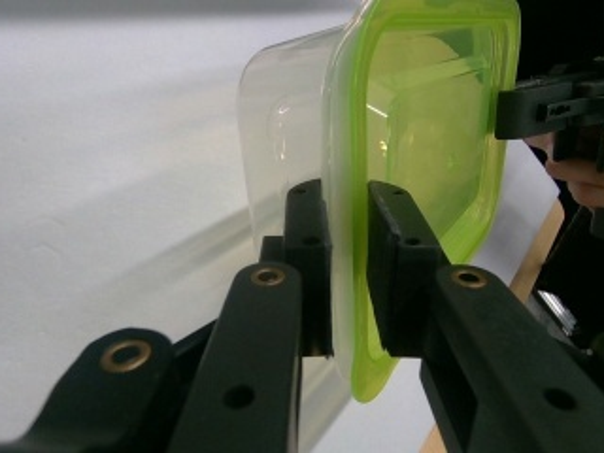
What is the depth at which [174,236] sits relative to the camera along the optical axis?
17.2 cm

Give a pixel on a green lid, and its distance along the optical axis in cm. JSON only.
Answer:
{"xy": [427, 121], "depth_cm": 17.9}

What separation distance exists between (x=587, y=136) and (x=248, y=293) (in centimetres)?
25.9

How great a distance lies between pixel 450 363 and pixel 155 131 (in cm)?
16.6

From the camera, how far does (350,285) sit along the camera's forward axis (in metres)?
0.111

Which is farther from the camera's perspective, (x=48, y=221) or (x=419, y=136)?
(x=419, y=136)

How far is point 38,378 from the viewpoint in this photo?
126mm

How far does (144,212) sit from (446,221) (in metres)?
0.146

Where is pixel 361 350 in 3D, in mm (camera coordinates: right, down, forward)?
(17, 35, 117)

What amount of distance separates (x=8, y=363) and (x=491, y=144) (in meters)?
0.224

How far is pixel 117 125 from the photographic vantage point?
181 millimetres

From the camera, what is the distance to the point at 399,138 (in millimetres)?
172

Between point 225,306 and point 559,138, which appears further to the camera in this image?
point 559,138

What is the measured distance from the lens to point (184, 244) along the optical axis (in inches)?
6.79

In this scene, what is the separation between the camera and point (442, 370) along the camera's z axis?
7.4cm

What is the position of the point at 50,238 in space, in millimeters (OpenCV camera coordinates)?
(-88, 4, 146)

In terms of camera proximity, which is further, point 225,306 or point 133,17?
point 133,17

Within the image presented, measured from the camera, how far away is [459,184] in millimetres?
208
